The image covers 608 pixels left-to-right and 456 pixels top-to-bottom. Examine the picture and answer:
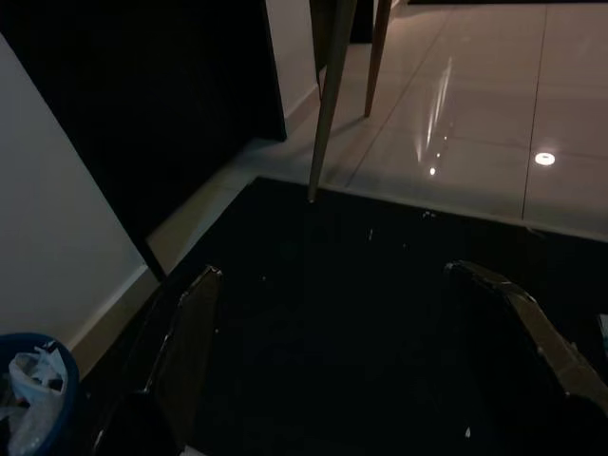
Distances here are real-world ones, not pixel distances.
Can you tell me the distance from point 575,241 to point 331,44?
2.804ft

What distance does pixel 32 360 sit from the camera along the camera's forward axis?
702mm

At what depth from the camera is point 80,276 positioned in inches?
35.58

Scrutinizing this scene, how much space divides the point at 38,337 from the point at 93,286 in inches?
9.13

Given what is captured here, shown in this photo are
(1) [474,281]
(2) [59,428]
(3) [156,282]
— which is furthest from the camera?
(3) [156,282]

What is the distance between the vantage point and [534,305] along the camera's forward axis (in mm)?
79

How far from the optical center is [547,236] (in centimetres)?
110.2

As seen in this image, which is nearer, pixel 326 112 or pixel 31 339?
pixel 31 339

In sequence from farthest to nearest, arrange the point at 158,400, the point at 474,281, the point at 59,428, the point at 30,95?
1. the point at 30,95
2. the point at 59,428
3. the point at 474,281
4. the point at 158,400

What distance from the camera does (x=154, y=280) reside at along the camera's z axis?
1.107 meters

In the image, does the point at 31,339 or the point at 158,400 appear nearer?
the point at 158,400

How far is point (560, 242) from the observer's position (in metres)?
1.076

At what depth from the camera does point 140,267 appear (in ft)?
3.487

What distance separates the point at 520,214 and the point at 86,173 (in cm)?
119.1

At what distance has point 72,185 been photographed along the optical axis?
0.842m

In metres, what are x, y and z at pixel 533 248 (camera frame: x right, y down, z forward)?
(0.618, 0.062, 1.070)

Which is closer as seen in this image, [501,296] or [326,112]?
[501,296]

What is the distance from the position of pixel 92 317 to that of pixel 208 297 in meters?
1.020

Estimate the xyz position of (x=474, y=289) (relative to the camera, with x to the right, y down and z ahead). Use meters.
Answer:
(0.039, 0.015, 0.092)

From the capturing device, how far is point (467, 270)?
100mm

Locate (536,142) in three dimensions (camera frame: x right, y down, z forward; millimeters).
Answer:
(835, -304, 1427)

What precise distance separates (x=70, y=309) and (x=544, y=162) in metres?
1.497

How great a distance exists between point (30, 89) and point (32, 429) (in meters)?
0.601
